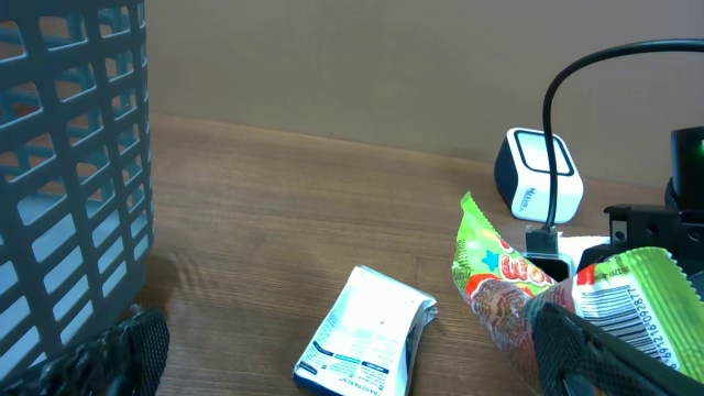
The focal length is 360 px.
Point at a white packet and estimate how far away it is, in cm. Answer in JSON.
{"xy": [355, 362], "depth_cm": 24.8}
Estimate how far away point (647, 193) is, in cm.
60.1
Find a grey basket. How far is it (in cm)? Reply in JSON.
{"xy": [77, 207], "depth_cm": 18.8}
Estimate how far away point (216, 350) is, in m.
0.267
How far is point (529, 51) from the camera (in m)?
0.527
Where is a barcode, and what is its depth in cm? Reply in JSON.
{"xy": [617, 309], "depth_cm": 11.2}
